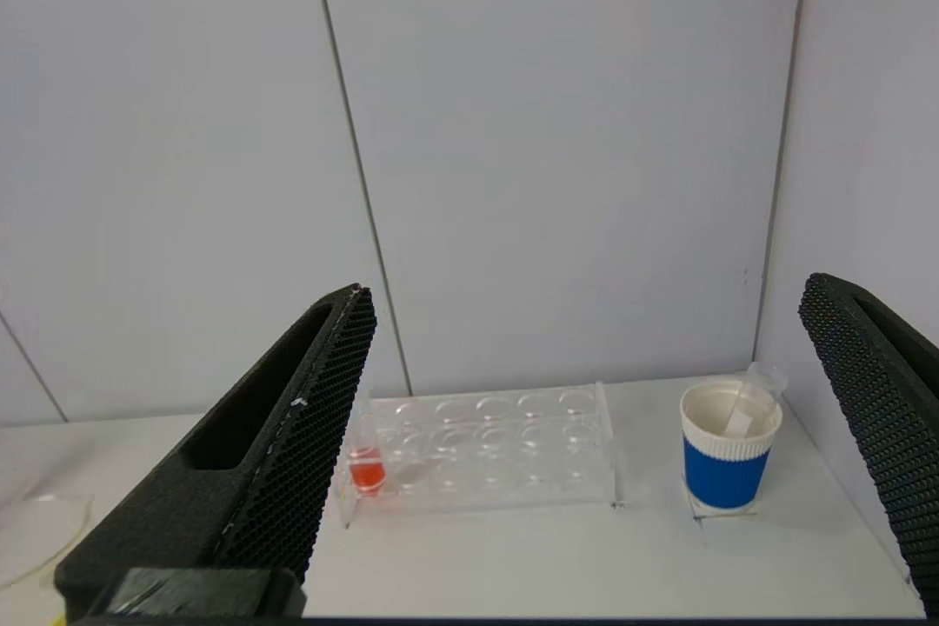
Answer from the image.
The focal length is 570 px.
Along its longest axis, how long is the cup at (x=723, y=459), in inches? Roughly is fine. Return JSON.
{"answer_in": 4}
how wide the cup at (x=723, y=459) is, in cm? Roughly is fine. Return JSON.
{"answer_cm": 6}
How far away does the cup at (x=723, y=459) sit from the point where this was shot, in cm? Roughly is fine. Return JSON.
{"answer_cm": 43}
